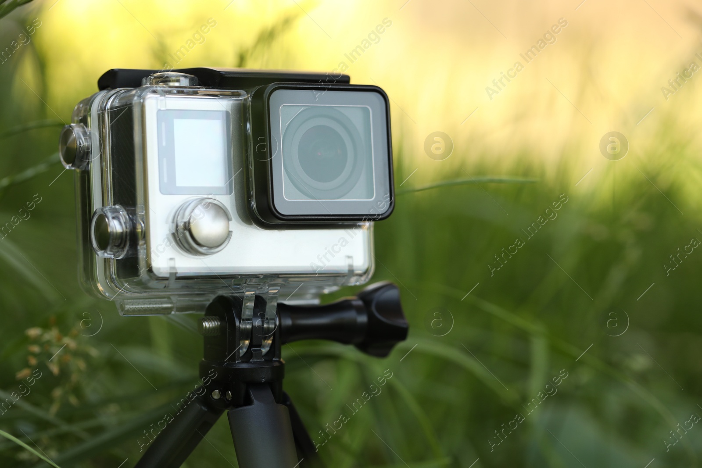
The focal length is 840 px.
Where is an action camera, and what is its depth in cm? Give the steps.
Location: (228, 186)
Opposite edges: (77, 197), (391, 172)
Size in the image = √((391 - 77)² + (197 - 172)²) = 315 px
Real size ≈ 7.6 cm
Depth = focal length · real size / size in the image = 840 · 7.6 / 315 = 20.3 cm
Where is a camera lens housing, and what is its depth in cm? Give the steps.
Location: (321, 154)
Opposite edges: (253, 93), (388, 215)
Size in the image = √((388 - 253)² + (215 - 93)²) = 182 px
Real size ≈ 4.4 cm
Depth = focal length · real size / size in the image = 840 · 4.4 / 182 = 20.3 cm
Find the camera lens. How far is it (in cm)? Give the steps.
Location: (323, 153)
Opposite edges: (312, 106), (333, 199)
Size in the image = √((333 - 312)² + (199 - 106)²) = 95 px
Real size ≈ 2.3 cm
Depth = focal length · real size / size in the image = 840 · 2.3 / 95 = 20.3 cm
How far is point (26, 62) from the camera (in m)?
0.310
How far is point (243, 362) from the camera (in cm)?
20.8
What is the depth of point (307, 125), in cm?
20.4
